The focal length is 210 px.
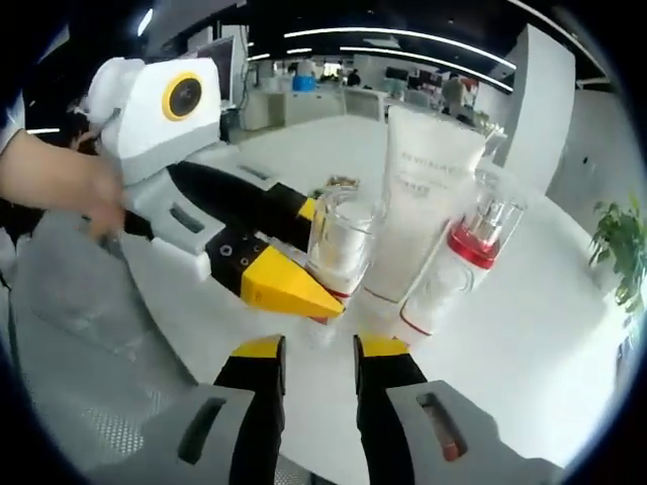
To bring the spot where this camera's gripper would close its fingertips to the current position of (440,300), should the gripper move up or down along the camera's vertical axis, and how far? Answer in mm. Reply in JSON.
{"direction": "up", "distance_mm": 24}

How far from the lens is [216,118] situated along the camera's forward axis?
0.111 meters

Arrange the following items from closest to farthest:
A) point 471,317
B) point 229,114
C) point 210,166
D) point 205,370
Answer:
point 210,166 < point 205,370 < point 471,317 < point 229,114

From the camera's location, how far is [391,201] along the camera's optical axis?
0.436 ft

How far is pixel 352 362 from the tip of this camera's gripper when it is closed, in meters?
0.074

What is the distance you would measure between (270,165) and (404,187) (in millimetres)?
422

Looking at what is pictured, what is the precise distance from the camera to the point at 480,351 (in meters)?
0.169

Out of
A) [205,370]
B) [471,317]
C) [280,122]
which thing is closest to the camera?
[205,370]

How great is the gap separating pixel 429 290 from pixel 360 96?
2.117m

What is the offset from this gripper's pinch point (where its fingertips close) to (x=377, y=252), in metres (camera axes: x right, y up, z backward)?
(0.033, 0.048, -0.036)

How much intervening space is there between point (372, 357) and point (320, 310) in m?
0.032

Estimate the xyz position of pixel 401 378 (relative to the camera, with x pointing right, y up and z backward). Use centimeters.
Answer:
(3.1, -5.1, -6.5)

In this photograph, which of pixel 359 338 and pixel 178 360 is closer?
pixel 359 338

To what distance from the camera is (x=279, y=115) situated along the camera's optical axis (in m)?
2.962

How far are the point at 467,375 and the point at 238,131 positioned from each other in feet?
13.673

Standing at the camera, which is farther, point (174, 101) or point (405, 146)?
point (405, 146)

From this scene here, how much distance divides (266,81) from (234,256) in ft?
12.510

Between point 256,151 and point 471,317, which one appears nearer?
point 471,317

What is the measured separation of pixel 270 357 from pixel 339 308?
39 millimetres

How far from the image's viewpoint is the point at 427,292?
107 mm

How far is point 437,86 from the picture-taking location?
2974 mm

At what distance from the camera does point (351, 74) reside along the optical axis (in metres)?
3.688

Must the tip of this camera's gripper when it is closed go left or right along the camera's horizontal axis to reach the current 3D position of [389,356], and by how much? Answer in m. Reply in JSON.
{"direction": "right", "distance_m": 0.019}

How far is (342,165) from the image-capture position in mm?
485

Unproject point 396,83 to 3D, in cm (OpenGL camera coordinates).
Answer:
(160.4, 335.9, -336.8)

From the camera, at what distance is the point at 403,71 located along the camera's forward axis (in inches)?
124.66

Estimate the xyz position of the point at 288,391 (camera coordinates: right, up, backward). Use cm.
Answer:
(-2.7, -12.9, -15.2)
